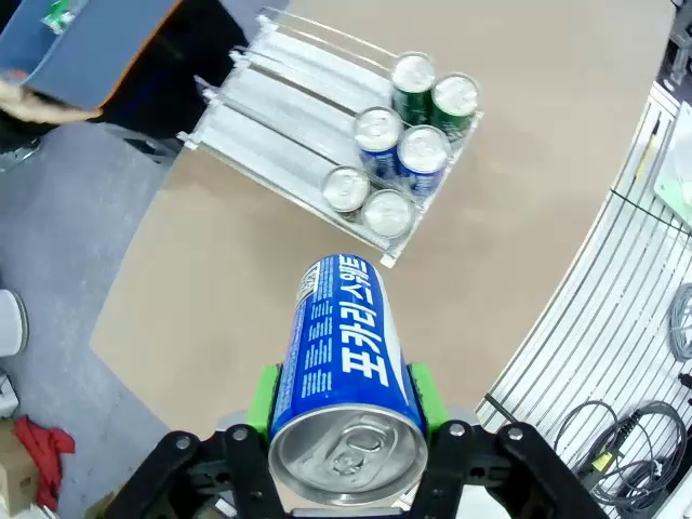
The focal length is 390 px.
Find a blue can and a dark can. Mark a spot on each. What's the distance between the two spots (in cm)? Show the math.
Blue can: pixel (378, 127), depth: about 38.7 cm
Dark can: pixel (424, 146), depth: about 37.9 cm
Offset across the image: about 5.1 cm
Depth offset = 38.7 - 37.9 = 0.8 cm
Total distance = sqrt(offset across the image^2 + depth offset^2) = sqrt(5.1^2 + 0.8^2) = 5.2 cm
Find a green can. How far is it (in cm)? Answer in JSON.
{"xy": [455, 91], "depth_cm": 37.4}
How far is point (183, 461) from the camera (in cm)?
8.9
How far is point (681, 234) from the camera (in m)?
0.563
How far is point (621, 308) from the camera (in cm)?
58.9
